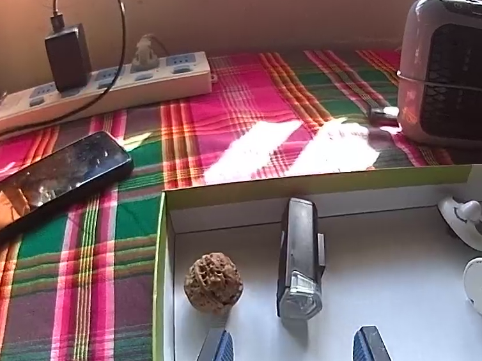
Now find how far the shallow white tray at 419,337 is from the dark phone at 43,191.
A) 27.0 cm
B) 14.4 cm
A)
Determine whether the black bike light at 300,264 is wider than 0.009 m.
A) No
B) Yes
B)
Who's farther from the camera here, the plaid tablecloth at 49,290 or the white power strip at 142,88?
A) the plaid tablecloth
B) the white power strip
B)
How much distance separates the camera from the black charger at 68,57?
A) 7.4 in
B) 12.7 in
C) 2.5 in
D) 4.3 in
B)
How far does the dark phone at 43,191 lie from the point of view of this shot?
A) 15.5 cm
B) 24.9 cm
B)
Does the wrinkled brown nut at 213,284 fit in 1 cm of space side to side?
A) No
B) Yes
A)
